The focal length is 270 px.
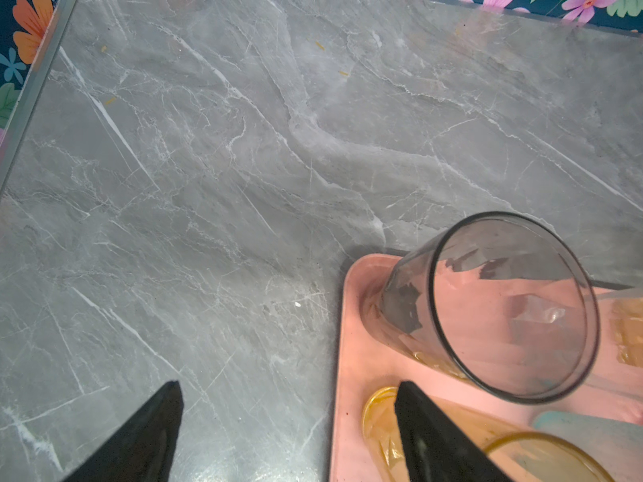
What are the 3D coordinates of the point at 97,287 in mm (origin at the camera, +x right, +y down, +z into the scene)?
(-207, 40, 229)

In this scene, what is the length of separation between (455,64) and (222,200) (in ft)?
1.11

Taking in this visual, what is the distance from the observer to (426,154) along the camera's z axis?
0.33 m

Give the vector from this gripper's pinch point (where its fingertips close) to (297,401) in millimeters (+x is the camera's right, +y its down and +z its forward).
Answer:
(-11, 82, 145)

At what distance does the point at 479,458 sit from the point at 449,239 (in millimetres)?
92

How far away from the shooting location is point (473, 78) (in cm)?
36.8

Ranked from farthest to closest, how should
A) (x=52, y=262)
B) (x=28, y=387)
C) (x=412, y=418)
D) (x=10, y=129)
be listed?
(x=10, y=129) > (x=52, y=262) > (x=28, y=387) > (x=412, y=418)

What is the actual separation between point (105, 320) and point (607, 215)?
0.54m

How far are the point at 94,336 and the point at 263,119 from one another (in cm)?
26.1

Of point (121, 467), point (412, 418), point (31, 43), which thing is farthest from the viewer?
point (31, 43)

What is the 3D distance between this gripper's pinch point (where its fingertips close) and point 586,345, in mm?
140

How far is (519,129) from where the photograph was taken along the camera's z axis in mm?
359

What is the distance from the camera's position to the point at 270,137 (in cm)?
29.8

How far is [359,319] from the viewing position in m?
0.26

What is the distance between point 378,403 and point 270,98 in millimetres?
315

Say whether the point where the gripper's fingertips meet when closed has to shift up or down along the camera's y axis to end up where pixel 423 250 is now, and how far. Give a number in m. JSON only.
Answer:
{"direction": "up", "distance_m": 0.047}

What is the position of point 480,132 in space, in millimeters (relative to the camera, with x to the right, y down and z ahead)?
(188, -122, 348)

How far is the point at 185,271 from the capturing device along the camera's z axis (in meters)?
0.25

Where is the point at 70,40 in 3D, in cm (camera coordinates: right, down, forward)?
(-28.9, -21.8, 28.4)

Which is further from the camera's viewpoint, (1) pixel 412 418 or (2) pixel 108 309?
(2) pixel 108 309

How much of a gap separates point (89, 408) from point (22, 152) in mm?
247

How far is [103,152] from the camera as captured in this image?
260 millimetres

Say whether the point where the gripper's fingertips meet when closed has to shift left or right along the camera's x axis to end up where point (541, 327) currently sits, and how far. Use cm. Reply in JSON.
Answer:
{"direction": "right", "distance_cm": 12.8}

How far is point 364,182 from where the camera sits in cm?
30.4

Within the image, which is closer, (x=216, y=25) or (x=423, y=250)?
(x=423, y=250)

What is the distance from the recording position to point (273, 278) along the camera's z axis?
10.26 inches
